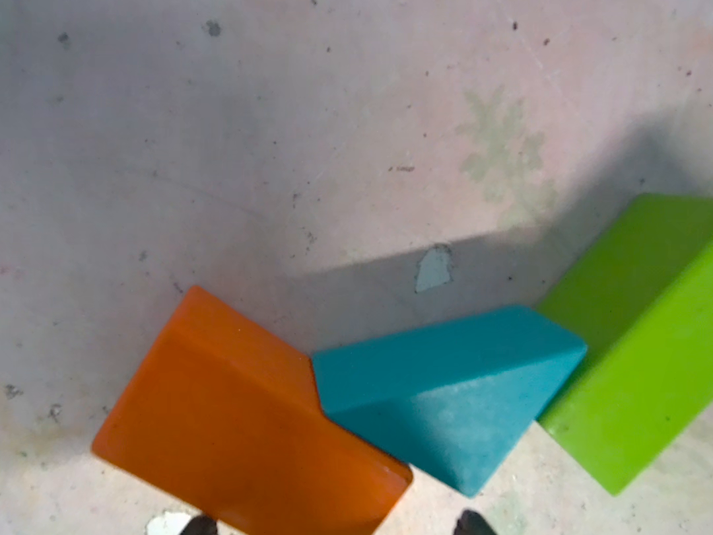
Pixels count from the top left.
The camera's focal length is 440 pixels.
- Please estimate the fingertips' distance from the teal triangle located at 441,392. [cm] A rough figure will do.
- 3 cm
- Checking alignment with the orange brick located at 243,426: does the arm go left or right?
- left
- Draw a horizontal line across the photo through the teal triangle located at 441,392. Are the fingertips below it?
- yes
